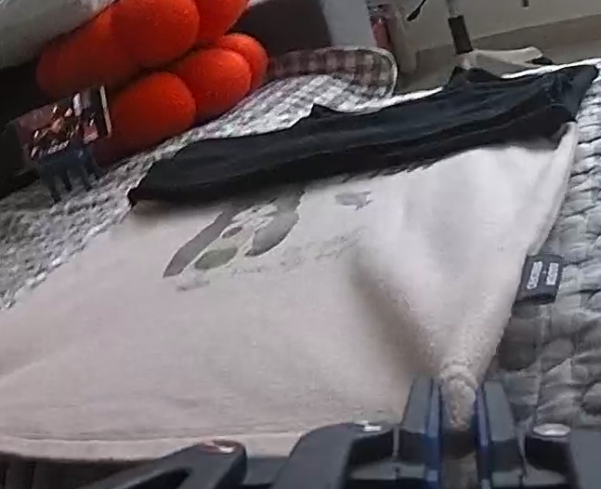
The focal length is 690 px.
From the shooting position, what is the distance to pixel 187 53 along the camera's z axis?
1.01 meters

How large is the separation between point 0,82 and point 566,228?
1.07 metres

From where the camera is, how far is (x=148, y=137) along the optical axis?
3.142 ft

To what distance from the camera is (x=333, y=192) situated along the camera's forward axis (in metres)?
0.46

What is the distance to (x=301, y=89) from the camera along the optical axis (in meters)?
1.03

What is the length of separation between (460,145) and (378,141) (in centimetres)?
6.2

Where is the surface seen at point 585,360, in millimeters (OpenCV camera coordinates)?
(103, 43, 236)

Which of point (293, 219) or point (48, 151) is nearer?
point (293, 219)

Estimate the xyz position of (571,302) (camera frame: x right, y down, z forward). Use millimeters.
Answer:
(109, 24, 264)

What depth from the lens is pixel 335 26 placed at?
1122 mm

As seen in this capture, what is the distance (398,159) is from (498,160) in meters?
0.08

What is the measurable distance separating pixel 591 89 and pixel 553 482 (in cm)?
47.9

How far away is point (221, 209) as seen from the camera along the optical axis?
509mm

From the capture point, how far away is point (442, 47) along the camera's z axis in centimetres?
240.2

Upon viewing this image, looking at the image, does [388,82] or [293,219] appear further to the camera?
[388,82]

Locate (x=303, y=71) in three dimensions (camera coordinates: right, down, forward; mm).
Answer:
(-1, -289, 1140)

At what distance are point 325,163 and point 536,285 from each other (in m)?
0.24

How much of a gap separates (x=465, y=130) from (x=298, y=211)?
0.412ft

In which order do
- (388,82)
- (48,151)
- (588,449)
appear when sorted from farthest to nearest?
(388,82), (48,151), (588,449)

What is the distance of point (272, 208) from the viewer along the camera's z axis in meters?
0.47

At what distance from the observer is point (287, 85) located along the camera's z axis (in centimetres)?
106.7

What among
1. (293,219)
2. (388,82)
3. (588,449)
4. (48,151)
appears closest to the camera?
(588,449)
